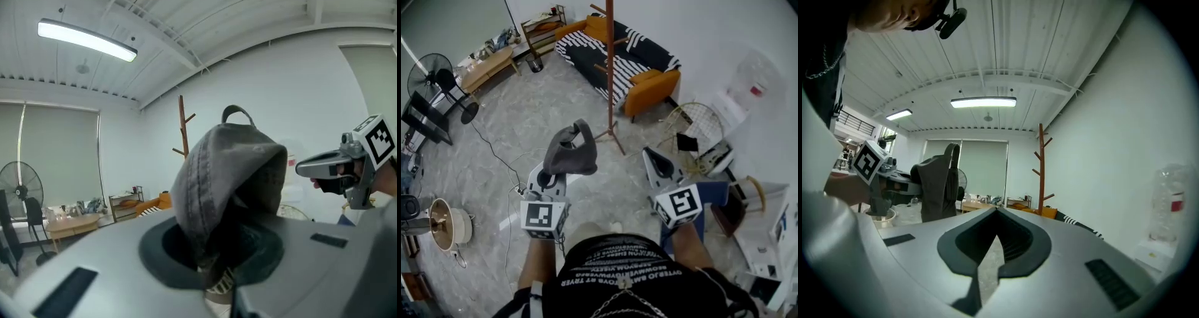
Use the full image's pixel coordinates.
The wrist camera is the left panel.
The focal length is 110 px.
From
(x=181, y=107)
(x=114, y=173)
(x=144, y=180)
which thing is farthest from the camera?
(x=144, y=180)

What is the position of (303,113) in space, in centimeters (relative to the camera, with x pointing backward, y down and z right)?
(-93.7, -48.6, 118.3)

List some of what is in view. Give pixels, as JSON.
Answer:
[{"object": "strip light", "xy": [86, 41]}]

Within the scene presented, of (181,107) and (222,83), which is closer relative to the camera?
(181,107)

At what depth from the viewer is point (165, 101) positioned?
2.286 meters

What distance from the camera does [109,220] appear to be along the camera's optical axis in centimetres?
189.6

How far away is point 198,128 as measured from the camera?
5.936 feet

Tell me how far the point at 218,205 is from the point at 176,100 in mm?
2373

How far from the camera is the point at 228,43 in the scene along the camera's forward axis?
1.157 meters

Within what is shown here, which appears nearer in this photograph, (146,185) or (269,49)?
(269,49)

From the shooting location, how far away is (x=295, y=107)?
98.9 centimetres

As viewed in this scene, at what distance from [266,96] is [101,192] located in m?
3.333

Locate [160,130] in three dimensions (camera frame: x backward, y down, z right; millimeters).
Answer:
(-2370, -598, -809)

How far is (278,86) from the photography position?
1068 mm

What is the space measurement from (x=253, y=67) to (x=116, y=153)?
3017 mm

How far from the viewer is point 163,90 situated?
6.636 feet

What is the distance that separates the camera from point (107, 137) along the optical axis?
212.8 centimetres

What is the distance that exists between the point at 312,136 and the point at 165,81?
2.565m
